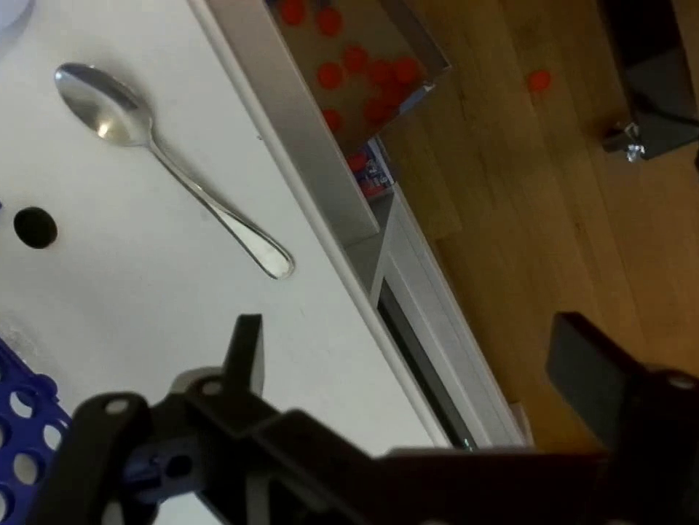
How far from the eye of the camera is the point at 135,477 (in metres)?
0.098

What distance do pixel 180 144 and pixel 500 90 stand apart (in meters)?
0.794

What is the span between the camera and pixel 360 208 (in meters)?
0.483

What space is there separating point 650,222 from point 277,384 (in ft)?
3.013

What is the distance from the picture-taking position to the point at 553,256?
44.21 inches

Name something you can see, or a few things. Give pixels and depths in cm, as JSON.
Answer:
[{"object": "spoon", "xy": [130, 124], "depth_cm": 34.4}, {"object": "container", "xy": [381, 33], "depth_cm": 71.1}]

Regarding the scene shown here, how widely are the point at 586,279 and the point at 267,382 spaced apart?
2.961ft

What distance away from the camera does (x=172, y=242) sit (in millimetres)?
380

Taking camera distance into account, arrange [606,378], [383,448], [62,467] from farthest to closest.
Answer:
[383,448] → [606,378] → [62,467]

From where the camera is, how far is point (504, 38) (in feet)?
3.168

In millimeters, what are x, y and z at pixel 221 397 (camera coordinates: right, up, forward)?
(-26, -28, 109)

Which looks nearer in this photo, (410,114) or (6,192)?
(6,192)

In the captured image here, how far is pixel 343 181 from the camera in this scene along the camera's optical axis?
462mm

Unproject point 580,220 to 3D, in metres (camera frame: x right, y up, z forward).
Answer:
(0.448, 0.082, 1.083)

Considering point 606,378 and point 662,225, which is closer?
point 606,378

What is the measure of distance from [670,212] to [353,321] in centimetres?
90.6

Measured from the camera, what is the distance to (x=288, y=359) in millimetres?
406

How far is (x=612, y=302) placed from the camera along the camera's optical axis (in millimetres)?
1146
